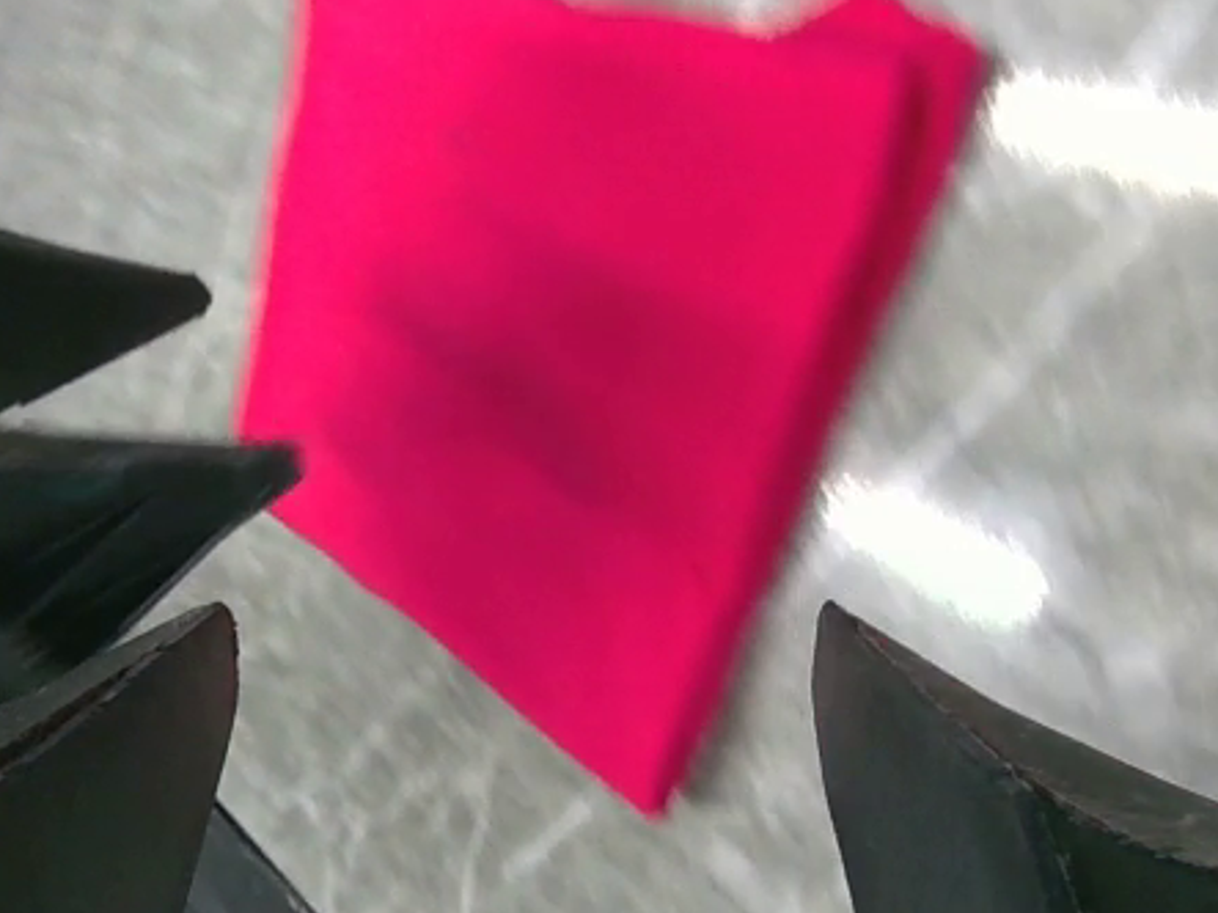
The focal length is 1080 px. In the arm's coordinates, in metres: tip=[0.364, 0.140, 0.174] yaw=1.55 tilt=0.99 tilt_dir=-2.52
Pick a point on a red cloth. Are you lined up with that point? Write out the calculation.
Red cloth: pixel (595, 243)
Spot straight below the gripper: (986, 505)
Gap right in the image ~ -0.112 m
Gap up in the image ~ 0.069 m
Image right, in the arm's axes = (cos(yaw), sin(yaw)) = (cos(1.55), sin(1.55)) = (0.021, 1.000)
Image up, in the arm's axes = (-sin(yaw), cos(yaw)) = (-1.000, 0.021)
Move = gap right * image right + gap up * image up = -0.112 * (0.021, 1.000) + 0.069 * (-1.000, 0.021) = (-0.071, -0.111) m
Target = tip + move = (0.364, 0.140) + (-0.071, -0.111) = (0.293, 0.029) m
Length of the move = sqrt((-0.071)**2 + (-0.111)**2) = 0.132 m
Lined up (within 0.02 m)? 0.132 >= 0.02, so no
